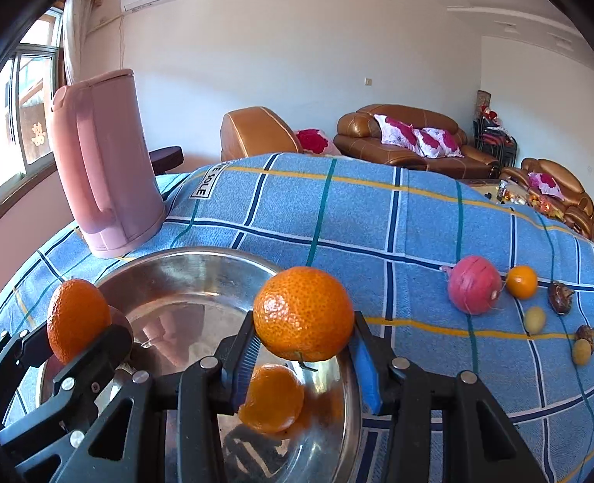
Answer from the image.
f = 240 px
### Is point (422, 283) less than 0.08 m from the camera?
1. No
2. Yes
1

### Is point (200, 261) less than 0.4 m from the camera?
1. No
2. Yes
2

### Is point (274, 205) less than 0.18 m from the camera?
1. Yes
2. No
2

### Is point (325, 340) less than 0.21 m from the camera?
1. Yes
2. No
1

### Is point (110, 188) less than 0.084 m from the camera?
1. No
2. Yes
1

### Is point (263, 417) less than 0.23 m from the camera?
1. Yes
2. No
1

